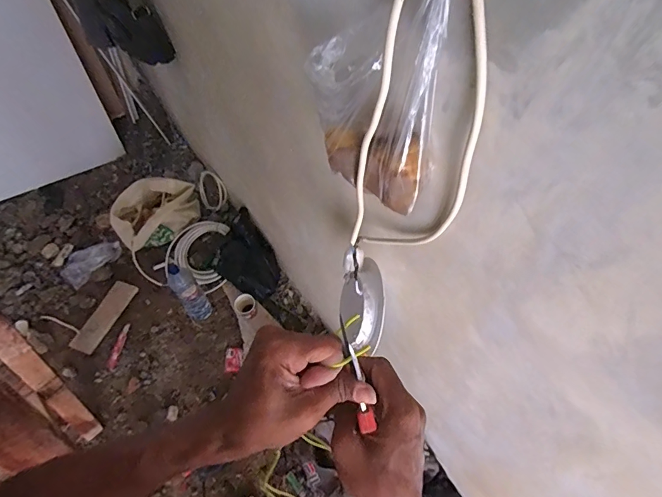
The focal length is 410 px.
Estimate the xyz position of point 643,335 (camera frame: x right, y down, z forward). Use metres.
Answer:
(0.272, 0.075, 0.356)

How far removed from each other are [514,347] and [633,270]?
0.764ft

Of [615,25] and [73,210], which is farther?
[73,210]

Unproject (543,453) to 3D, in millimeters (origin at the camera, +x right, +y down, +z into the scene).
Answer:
(316, 305, 609)

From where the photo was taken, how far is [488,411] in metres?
0.702

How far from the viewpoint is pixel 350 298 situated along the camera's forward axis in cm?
75.7

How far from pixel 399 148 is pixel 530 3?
17.9 cm

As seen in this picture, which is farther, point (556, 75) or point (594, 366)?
point (594, 366)

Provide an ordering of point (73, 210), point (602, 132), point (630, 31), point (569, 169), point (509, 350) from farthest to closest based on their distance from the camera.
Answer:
point (73, 210), point (509, 350), point (569, 169), point (602, 132), point (630, 31)

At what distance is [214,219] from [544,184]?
1.569m

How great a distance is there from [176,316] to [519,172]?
144.5cm

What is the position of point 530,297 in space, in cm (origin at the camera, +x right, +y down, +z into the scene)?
(22.3, 5.5, 45.8)

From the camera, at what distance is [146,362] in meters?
1.488

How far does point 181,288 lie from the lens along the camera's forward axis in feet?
4.449

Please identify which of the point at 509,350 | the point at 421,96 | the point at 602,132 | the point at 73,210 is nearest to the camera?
the point at 602,132

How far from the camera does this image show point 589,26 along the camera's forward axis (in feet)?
0.881

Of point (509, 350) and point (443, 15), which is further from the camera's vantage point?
point (509, 350)

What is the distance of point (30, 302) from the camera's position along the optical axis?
1.593m

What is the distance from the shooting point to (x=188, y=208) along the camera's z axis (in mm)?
1706

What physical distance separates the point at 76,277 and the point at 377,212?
1480 millimetres

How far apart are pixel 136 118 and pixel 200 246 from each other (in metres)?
0.754

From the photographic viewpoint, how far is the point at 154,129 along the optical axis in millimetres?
1964

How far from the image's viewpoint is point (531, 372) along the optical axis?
0.536 m
